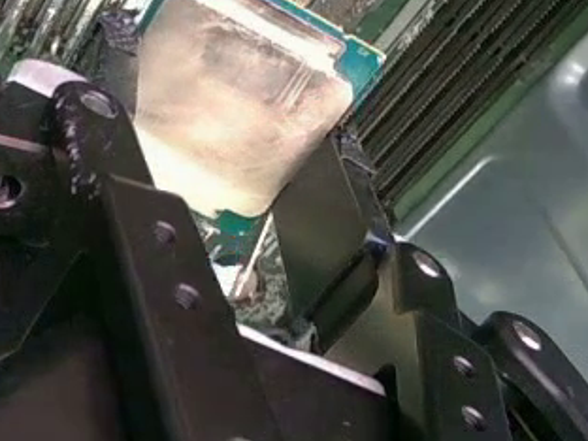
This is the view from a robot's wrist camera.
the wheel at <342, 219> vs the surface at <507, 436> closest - Not in this picture.
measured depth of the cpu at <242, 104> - 14.4 cm.
